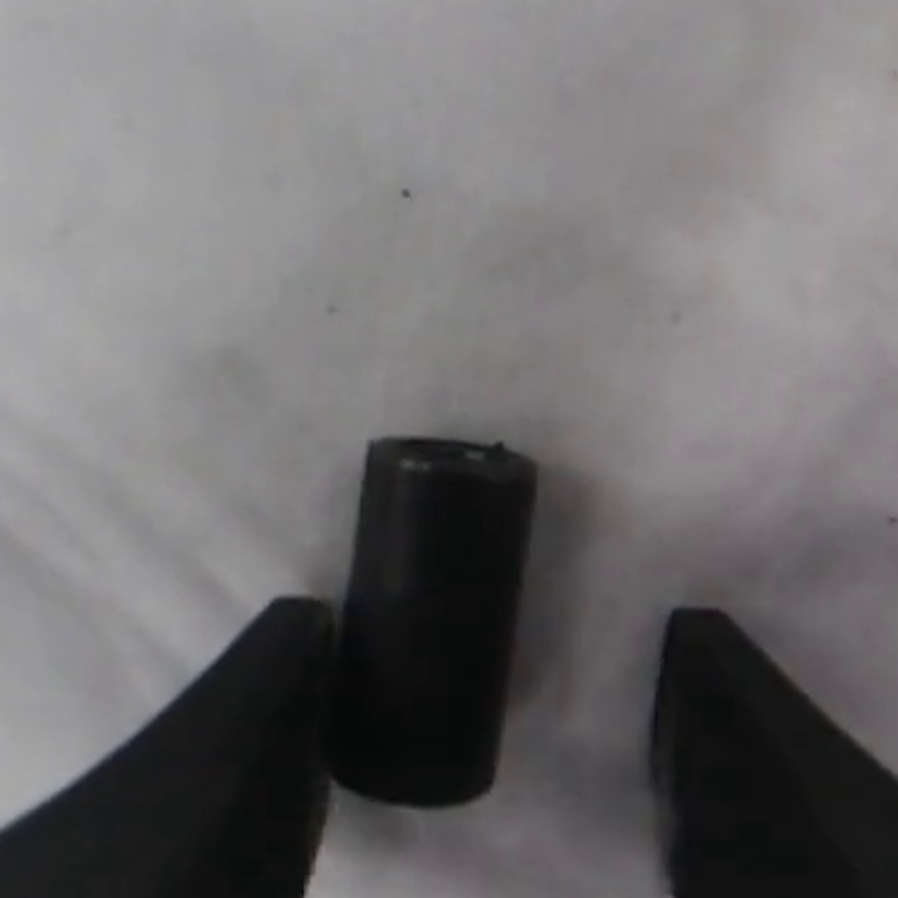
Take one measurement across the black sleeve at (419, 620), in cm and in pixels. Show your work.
Physical span ≈ 1.7 cm
Edges: (344, 609), (515, 634)
Apparent span = √((515 − 344)² + (634 − 609)²) = 173 px
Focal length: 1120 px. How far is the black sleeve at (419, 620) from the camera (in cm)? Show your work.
Distance = focal length × physical span ÷ apparent span = 1120 × 1.7 ÷ 173 = 11.0 cm
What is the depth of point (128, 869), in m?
0.069
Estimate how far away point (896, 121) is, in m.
0.113
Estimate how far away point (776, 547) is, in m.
0.118
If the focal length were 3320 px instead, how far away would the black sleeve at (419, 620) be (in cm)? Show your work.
Distance = focal length × physical span ÷ apparent span = 3320 × 1.7 ÷ 173 = 32.6 cm
